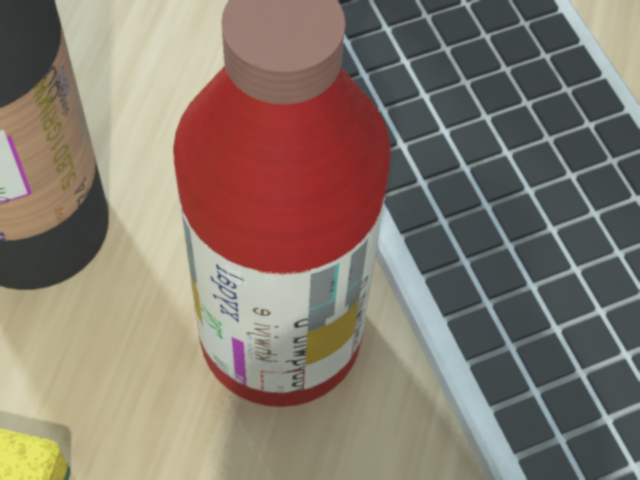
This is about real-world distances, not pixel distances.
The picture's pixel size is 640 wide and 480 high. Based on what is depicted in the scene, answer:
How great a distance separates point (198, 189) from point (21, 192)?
9.6 cm

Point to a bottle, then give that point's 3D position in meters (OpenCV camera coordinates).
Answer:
(281, 202), at (-0.010, -0.010, 0.300)

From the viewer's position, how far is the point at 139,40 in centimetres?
49.7

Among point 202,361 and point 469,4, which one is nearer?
point 202,361

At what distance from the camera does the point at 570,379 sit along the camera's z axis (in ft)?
1.350

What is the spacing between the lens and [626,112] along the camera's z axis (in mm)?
470

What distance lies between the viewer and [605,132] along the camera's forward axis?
0.461 metres

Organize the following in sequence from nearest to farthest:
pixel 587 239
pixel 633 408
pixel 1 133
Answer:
pixel 1 133, pixel 633 408, pixel 587 239

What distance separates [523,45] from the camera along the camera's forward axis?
1.580ft

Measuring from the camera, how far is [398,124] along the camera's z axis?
460 millimetres

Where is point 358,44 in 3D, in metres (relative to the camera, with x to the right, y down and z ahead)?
(0.016, -0.083, 0.479)

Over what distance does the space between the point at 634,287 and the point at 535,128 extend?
78mm

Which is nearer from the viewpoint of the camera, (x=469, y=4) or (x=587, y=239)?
(x=587, y=239)

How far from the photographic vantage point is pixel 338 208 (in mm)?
306

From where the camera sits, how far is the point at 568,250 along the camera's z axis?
1.430ft

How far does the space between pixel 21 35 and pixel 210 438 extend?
0.164 m

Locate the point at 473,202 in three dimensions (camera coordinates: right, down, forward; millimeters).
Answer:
(60, -15, 443)

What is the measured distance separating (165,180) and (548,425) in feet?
0.594
